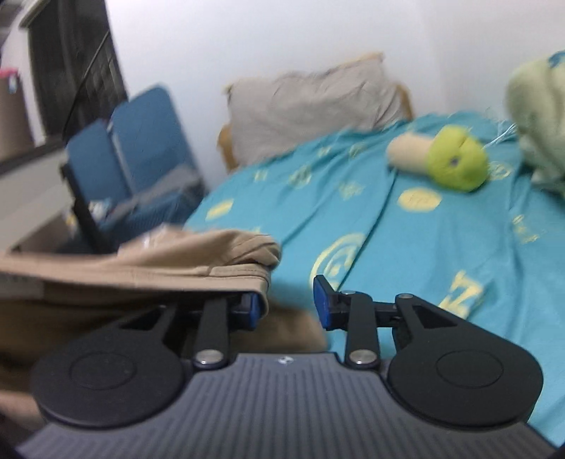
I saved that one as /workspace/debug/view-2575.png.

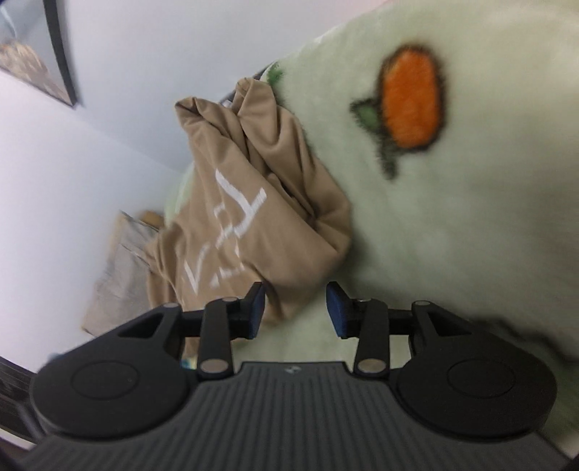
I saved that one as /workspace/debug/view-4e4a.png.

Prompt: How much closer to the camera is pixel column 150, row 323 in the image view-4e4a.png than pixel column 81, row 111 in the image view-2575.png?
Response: 43.9 inches

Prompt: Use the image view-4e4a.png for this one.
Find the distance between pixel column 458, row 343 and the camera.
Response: ~2.3 inches

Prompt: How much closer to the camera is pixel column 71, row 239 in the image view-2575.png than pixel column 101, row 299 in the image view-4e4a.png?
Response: 5.7 inches

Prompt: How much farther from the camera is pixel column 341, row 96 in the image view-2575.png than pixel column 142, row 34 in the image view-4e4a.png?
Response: 19.6 inches

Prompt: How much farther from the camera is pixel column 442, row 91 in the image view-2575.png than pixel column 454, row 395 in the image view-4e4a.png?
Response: 38.1 inches

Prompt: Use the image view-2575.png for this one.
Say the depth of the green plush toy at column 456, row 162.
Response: ~13.1 inches

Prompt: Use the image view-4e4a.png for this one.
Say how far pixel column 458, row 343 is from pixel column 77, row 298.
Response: ~64.0 inches

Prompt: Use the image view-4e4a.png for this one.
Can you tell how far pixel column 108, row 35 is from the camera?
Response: ~14.7 inches

